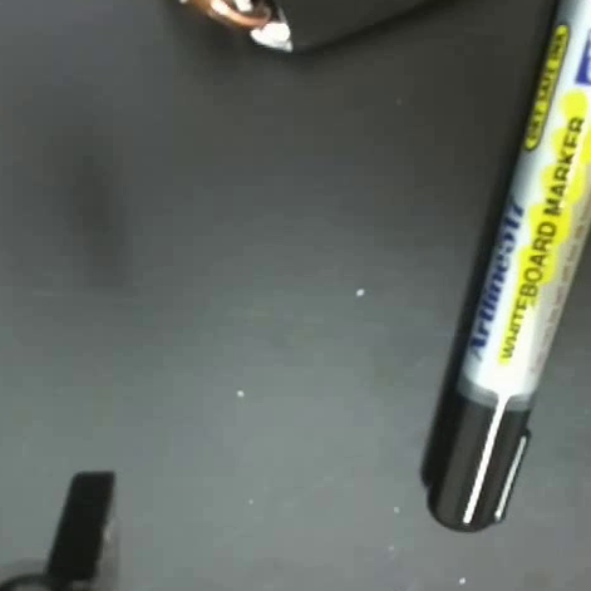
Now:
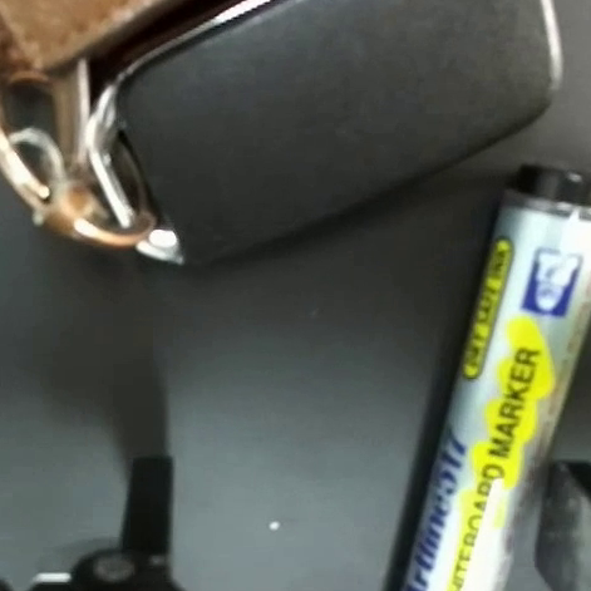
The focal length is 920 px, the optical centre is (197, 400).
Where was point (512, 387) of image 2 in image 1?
[564, 152]
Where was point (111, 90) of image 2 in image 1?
out of view
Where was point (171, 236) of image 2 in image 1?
[283, 27]
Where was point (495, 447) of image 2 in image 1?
[548, 206]
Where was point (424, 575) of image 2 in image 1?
[486, 325]
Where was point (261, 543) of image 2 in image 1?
[347, 308]
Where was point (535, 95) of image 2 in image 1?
out of view
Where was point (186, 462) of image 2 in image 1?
[286, 235]
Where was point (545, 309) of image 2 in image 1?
out of view
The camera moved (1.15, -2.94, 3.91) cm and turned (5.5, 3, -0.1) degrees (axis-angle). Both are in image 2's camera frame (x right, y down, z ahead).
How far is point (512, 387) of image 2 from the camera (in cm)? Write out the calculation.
Match in image 1: (564, 152)
Lens distortion: small
Without the rotation = (564, 152) rotated by (-5.5, -3, 0.1) degrees = (503, 249)
Shift in y = 249 - 387 = -138 px
Pixels from centre = 249 - 400 = -151 px
Depth = (focal length · move down - pixels from centre · move ahead) / shift = (920 · (-2.94) - (-151) · 3.91) / (-138) = (-2704.8 - (-590.41)) / (-138) = -2114.39 / (-138) = 15.3 cm
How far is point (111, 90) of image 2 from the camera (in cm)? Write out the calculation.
Match in image 1: out of view, so can't triangulate
Estimated depth ≈ 13.6 cm
